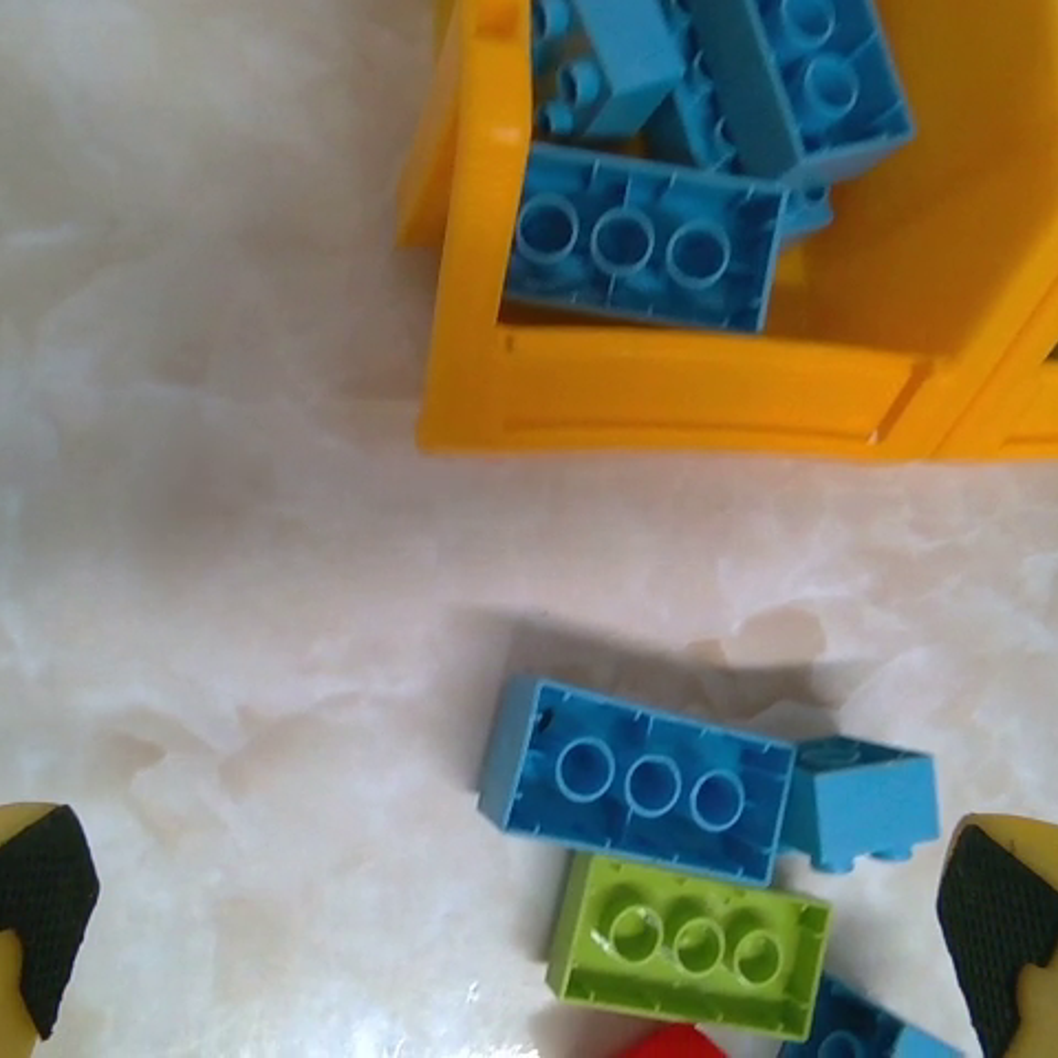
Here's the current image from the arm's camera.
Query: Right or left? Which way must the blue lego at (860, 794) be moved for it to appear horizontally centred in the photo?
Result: left
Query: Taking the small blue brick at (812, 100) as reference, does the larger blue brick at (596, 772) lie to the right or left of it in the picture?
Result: left
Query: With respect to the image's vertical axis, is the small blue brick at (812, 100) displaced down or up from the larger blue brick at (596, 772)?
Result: up
